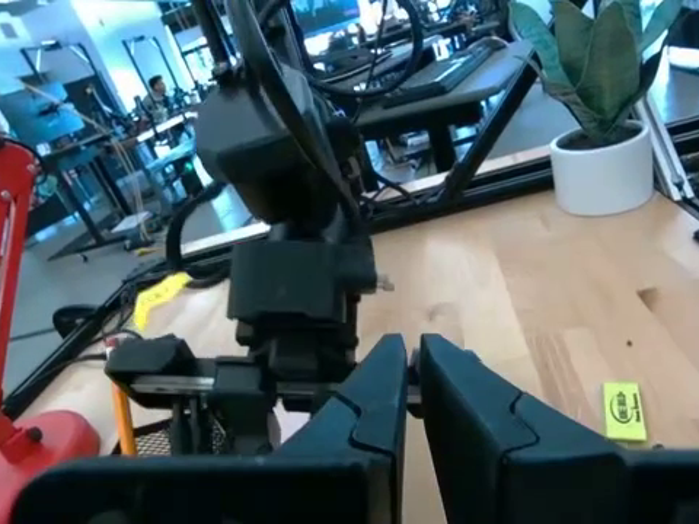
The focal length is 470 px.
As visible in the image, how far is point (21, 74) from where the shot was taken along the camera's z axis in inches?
166.95

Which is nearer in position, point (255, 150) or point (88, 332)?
point (255, 150)

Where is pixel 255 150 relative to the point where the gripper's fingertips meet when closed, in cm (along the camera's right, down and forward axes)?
(-5.7, -7.2, 11.2)

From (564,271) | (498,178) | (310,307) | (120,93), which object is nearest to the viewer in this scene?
(310,307)

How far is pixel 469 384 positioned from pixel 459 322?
1.121ft

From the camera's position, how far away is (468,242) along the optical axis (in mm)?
534

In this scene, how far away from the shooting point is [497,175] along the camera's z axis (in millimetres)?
624

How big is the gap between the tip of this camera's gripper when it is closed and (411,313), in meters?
0.34

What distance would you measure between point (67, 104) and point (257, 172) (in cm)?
447.2

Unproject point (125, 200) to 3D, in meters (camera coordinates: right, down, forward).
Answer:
(-2.074, -0.574, 4.442)

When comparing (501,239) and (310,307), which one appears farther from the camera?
(501,239)

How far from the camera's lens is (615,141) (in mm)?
480

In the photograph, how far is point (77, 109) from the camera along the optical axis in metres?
3.98

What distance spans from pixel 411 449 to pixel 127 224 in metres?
4.40

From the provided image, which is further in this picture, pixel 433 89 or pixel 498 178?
pixel 433 89

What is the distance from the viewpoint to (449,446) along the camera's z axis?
0.08m

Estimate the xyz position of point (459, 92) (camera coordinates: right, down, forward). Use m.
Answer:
(0.227, -0.348, 0.964)

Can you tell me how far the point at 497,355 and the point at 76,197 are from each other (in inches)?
174.43

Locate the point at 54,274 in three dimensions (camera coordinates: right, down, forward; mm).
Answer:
(-2590, 110, 4199)

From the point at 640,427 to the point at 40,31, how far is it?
5428 millimetres

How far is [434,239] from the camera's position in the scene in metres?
0.56

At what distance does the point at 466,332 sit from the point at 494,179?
29.7 centimetres

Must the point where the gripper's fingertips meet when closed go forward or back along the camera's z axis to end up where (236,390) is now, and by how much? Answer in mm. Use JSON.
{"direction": "forward", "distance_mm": 115}

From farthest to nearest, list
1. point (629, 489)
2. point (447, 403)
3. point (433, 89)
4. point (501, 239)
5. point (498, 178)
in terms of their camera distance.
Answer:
point (433, 89) → point (498, 178) → point (501, 239) → point (447, 403) → point (629, 489)

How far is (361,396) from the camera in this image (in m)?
0.07

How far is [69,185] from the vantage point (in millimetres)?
3945

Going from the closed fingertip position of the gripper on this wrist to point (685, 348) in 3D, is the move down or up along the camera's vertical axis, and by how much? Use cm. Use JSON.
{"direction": "down", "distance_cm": 3.7}
